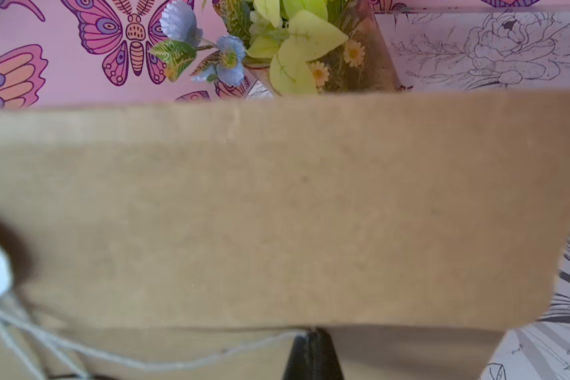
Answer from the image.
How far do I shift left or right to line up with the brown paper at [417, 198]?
1.9 centimetres to the right.
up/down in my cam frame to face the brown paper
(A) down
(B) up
B
